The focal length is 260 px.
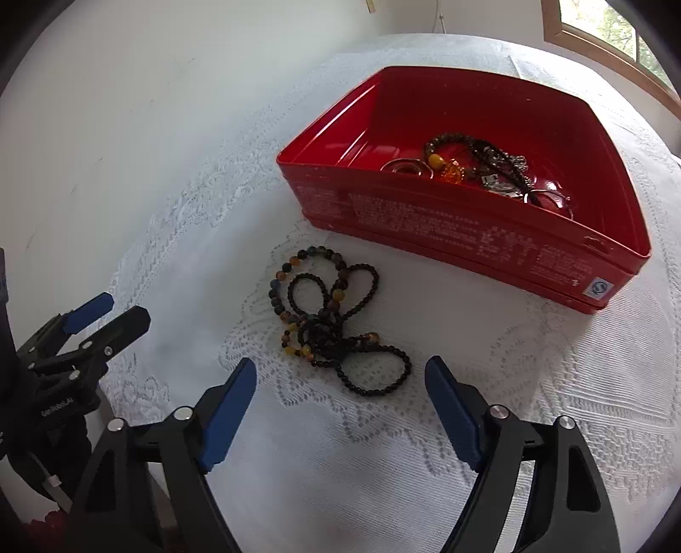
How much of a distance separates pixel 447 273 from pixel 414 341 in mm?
51

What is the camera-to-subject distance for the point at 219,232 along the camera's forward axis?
259 mm

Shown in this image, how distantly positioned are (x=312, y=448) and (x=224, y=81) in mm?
683

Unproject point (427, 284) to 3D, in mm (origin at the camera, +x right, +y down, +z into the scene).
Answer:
(56, -4, 162)

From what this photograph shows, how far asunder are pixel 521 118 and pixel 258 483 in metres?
0.419

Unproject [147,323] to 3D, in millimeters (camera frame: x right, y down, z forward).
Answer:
(-121, 21, 132)

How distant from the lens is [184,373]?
7.30 inches

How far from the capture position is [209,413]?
7.2 cm

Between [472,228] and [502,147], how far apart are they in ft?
0.555

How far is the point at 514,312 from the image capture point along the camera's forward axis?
0.135 meters

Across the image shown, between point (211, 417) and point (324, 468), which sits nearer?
point (211, 417)

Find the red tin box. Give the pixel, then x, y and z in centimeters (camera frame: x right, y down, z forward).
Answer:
[468, 230], at (7.0, -3.3, 12.7)

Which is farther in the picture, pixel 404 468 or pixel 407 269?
pixel 407 269

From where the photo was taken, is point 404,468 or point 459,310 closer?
point 404,468

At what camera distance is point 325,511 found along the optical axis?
0.111 meters

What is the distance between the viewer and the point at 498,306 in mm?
140

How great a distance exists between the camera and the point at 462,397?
3.07 inches

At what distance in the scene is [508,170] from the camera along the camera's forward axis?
6.99 inches
